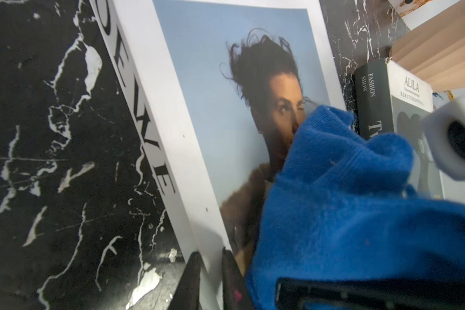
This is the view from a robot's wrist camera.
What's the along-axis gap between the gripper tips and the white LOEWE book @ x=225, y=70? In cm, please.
About 6.5 centimeters
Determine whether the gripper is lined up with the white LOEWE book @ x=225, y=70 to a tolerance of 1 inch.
No
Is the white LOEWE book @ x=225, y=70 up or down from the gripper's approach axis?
Up
